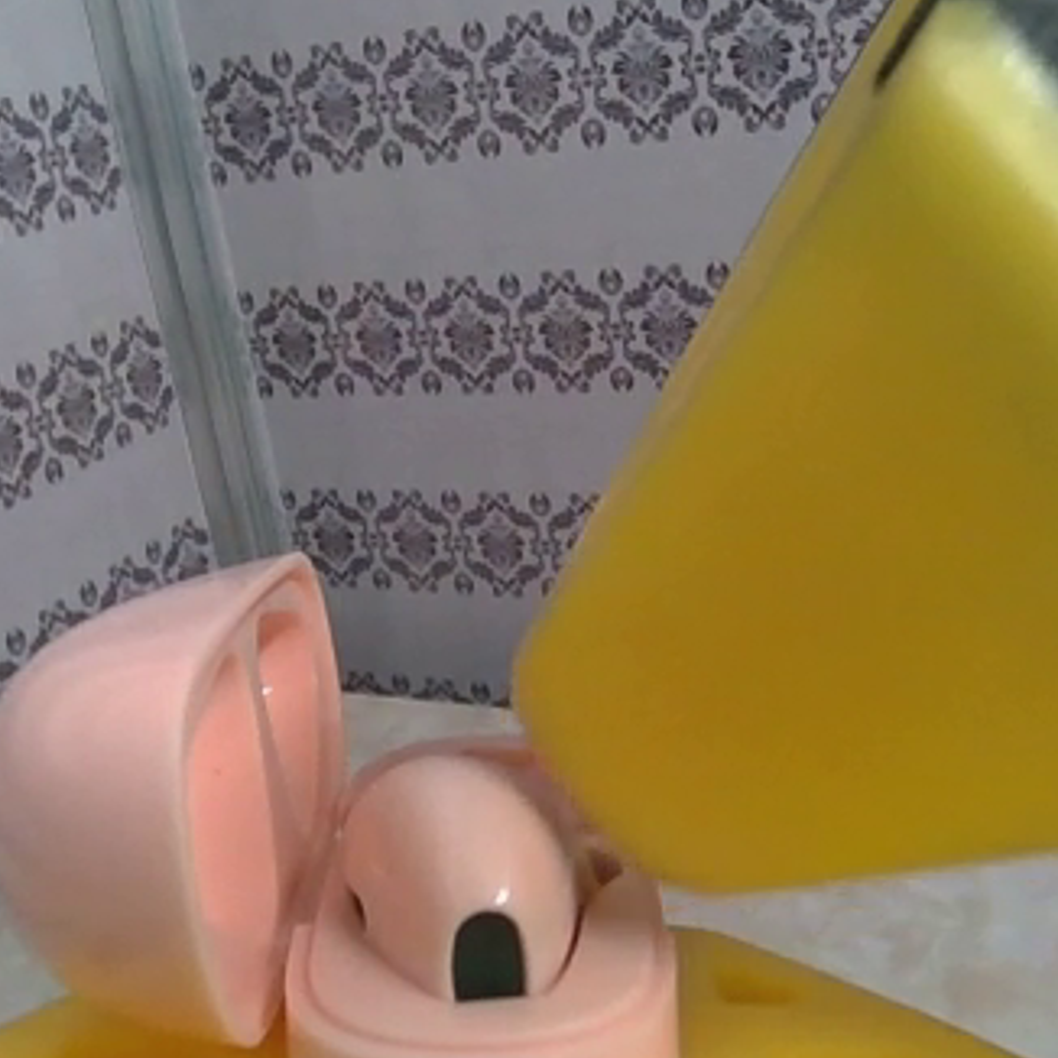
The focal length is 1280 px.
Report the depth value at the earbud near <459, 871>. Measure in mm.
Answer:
The depth is 63 millimeters.
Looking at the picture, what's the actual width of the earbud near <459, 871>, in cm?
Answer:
I'd put it at 1.1 centimeters.
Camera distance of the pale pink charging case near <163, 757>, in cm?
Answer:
Maybe 6.0 centimeters.
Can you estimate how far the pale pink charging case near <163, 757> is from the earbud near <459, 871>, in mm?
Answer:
Close to 16 millimeters.
